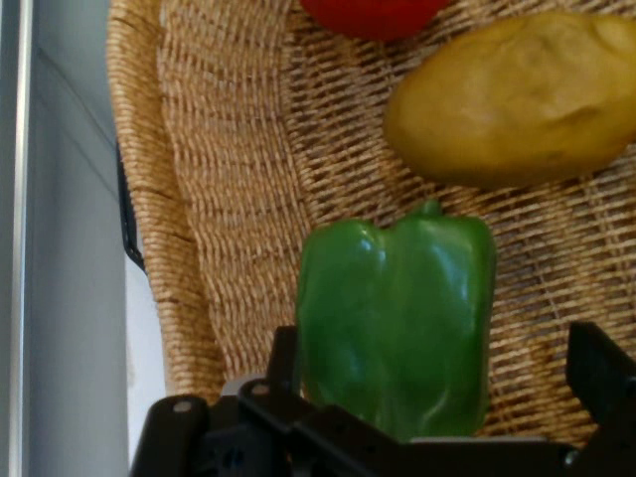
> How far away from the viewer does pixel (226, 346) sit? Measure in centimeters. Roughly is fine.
Close to 23 cm.
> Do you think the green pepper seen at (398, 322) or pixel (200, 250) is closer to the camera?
The closer one is the green pepper seen at (398, 322).
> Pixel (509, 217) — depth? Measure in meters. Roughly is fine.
Estimated at 0.25 m.
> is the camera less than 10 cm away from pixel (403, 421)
no
